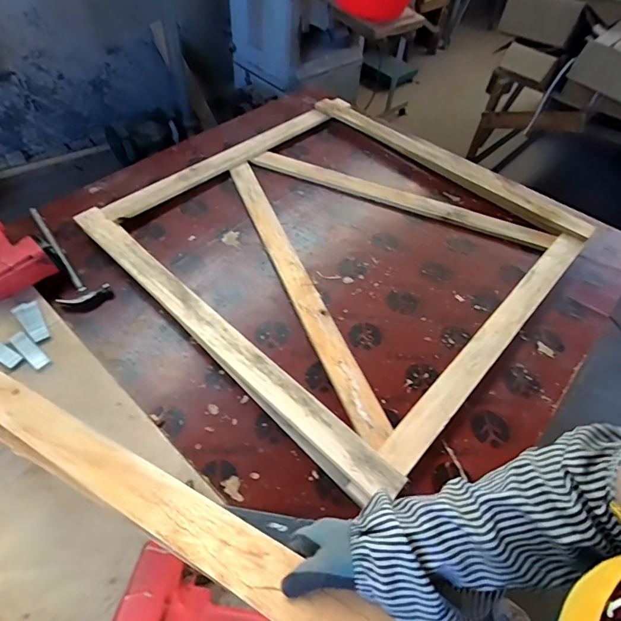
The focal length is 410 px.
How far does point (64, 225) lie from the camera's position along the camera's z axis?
1.048m

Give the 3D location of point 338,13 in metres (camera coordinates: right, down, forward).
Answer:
(0.155, -1.669, 2.306)

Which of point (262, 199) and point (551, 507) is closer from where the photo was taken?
point (551, 507)

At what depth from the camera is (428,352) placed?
84.7cm

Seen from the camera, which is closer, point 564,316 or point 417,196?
point 564,316

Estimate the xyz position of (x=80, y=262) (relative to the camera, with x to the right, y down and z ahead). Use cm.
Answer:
(-54.1, -11.4, 96.4)

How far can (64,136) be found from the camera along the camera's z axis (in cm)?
233.0

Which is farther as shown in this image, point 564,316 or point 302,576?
point 564,316

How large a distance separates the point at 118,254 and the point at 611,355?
1.703 m

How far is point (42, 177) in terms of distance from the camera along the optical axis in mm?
2268

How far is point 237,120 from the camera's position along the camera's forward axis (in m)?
1.406

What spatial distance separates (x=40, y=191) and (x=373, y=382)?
91.27 inches

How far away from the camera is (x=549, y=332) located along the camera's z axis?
0.883 m

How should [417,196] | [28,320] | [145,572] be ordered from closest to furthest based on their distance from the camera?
[145,572]
[28,320]
[417,196]

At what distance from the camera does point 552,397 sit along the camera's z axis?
31.44 inches

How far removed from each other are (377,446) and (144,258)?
2.053 ft

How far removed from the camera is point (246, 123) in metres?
1.422

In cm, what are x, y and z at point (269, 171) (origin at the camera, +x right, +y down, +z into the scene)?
(-12.4, -41.8, 123.2)

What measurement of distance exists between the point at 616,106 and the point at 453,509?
5.937 feet

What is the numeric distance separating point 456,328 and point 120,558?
0.738 metres

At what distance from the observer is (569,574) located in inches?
14.04

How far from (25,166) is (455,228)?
2.299m

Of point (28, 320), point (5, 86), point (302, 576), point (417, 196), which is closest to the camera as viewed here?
point (302, 576)
